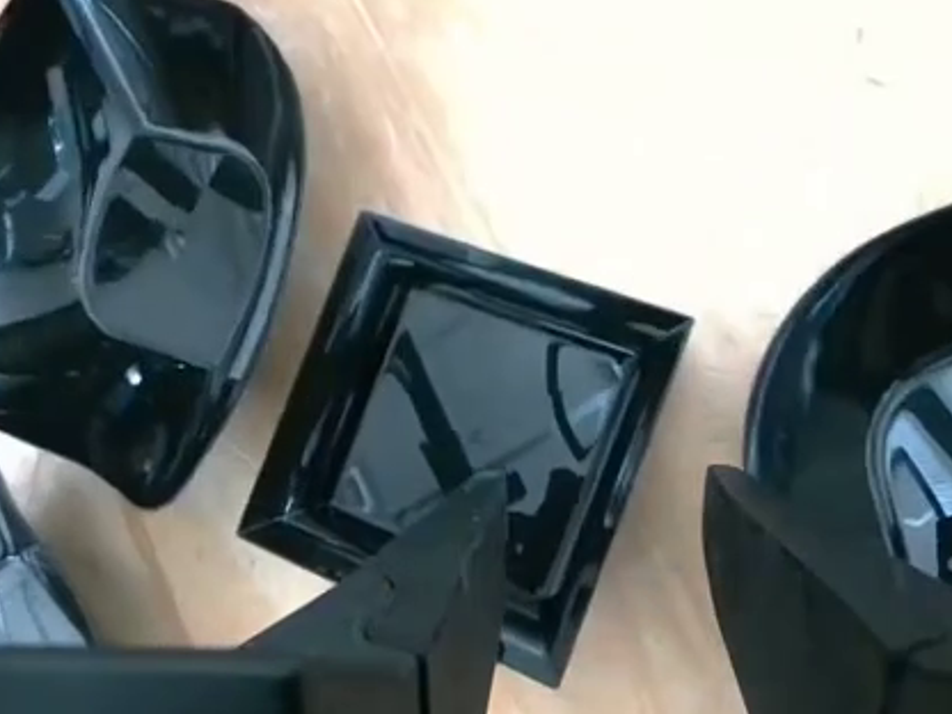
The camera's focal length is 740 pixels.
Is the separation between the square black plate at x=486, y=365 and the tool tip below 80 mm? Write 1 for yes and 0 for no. 1
